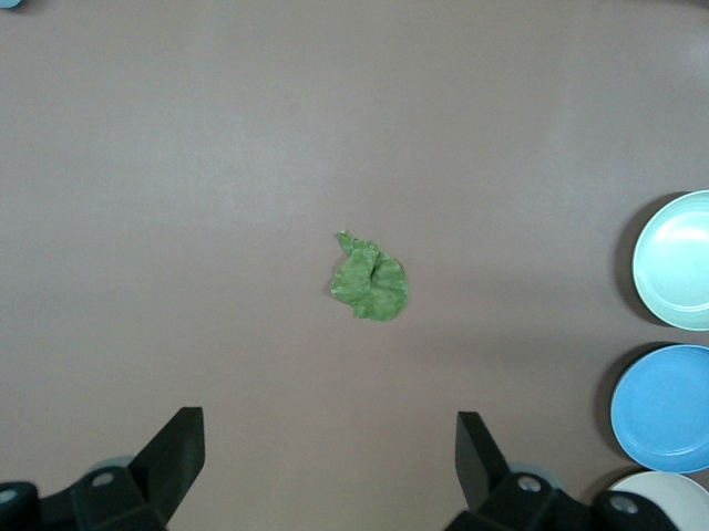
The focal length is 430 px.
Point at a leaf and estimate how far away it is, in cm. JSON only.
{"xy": [370, 282], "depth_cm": 62.6}
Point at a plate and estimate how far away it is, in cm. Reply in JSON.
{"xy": [670, 257], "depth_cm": 61.4}
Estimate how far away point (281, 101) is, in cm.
60.7
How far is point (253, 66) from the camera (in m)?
0.602
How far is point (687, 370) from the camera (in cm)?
63.0
